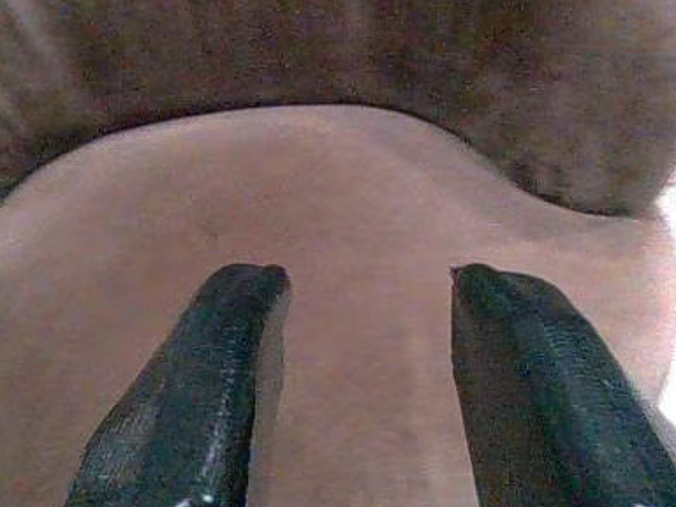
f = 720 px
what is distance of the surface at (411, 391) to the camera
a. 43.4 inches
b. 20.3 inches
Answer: b. 20.3 inches
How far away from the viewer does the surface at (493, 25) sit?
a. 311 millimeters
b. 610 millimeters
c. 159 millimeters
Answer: b. 610 millimeters
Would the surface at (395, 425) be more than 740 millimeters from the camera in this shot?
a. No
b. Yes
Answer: a. No
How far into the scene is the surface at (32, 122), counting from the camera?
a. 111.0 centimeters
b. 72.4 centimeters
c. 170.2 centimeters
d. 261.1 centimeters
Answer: b. 72.4 centimeters
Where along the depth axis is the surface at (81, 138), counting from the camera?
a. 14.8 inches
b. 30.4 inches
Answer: b. 30.4 inches
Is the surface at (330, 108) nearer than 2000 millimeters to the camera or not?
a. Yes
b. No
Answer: a. Yes
